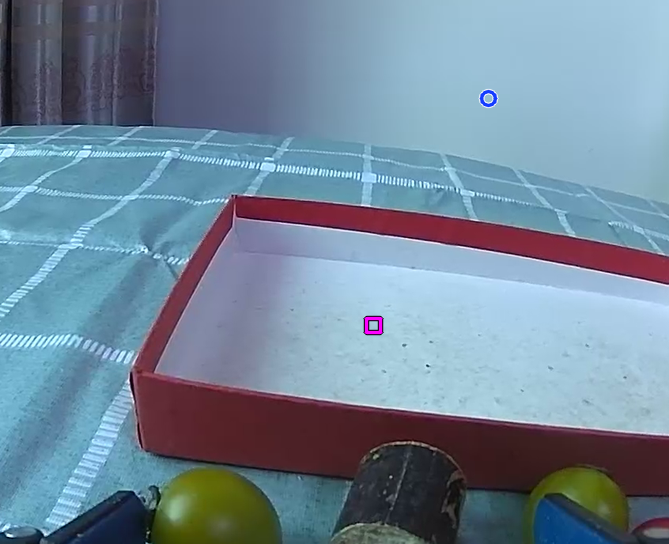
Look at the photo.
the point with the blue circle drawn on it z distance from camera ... 112.3 cm
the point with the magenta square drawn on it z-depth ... 28.6 cm
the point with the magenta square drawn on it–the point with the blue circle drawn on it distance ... 96.2 cm
